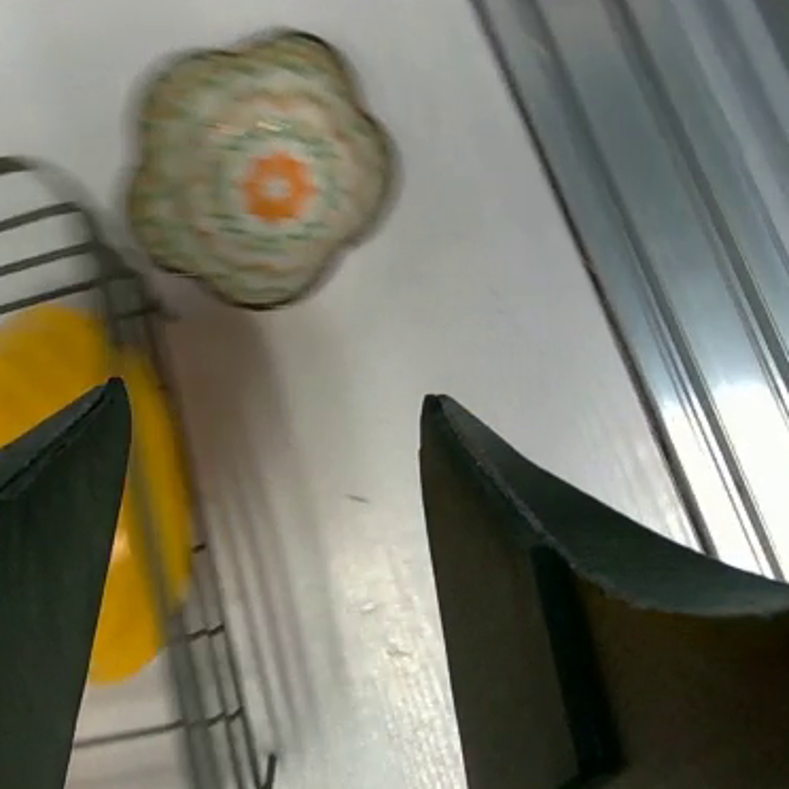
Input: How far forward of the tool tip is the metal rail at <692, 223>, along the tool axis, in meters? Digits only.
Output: 0.14
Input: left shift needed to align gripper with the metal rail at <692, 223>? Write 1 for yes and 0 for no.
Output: 0
